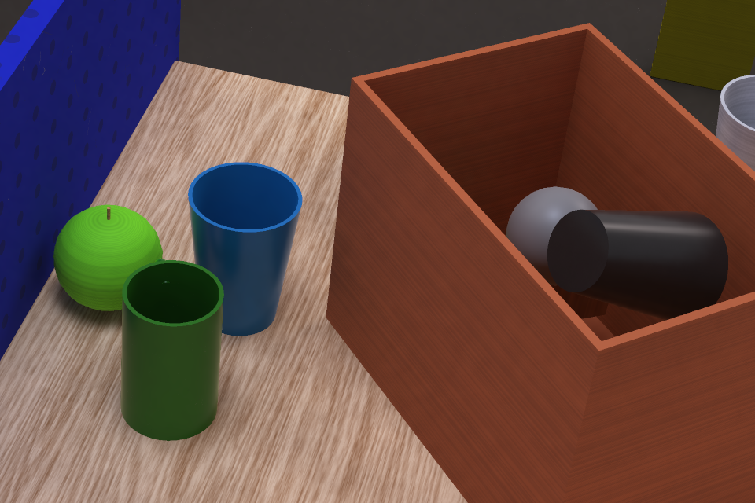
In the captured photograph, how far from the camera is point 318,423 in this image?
1292 millimetres

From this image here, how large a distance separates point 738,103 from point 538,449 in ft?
1.576

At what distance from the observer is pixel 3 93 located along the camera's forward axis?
3.908 feet

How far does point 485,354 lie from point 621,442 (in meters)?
0.108

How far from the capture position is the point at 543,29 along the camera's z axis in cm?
334.6

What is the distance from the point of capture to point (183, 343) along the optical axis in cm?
120.8

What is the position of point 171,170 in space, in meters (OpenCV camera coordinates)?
(-0.172, -0.068, 1.505)

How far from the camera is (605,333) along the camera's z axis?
139.4 centimetres

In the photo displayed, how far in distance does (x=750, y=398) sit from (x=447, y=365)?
201mm

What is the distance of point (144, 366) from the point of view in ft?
4.018

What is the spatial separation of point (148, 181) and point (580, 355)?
535mm

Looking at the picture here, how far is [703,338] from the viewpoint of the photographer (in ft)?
3.598

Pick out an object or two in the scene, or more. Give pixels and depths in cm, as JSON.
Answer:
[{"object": "mug", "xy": [169, 353], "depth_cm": 121.2}]

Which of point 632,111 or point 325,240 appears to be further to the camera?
point 325,240

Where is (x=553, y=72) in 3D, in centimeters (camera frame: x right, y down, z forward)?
(12.9, -13.2, 133.2)

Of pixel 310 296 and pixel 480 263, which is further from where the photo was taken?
pixel 310 296

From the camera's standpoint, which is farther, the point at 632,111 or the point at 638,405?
the point at 632,111

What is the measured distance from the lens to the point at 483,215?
3.731ft
